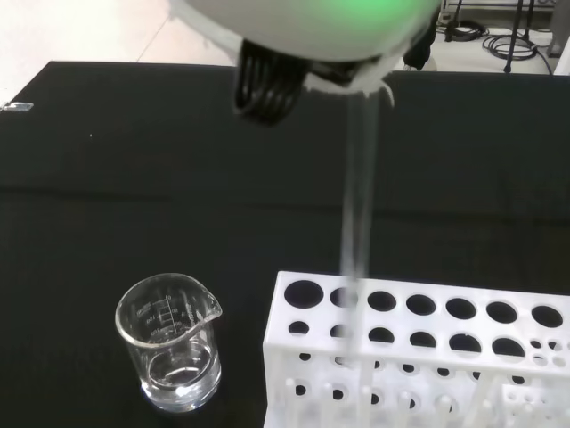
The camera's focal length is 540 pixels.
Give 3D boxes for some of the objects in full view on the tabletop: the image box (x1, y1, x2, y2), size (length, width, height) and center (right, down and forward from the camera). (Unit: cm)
clear glass beaker: [115, 274, 222, 413]; [6.7, 6.7, 9.8]; [-8.8, 10.5, 43.0] cm

